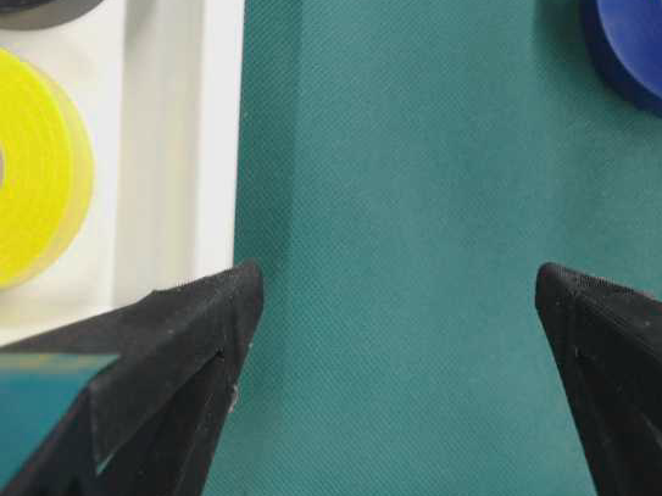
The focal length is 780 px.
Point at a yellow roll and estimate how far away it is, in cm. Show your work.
Location: (44, 141)
Opposite edges: (46, 77), (46, 267)
Span in the image = 267 - 77 = 190 px
Actual span ≈ 5.4 cm
Depth = focal length × actual span / span in the image = 780 × 5.4 / 190 = 22.2 cm
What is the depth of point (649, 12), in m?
0.223
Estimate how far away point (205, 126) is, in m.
0.194
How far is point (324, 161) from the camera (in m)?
0.236
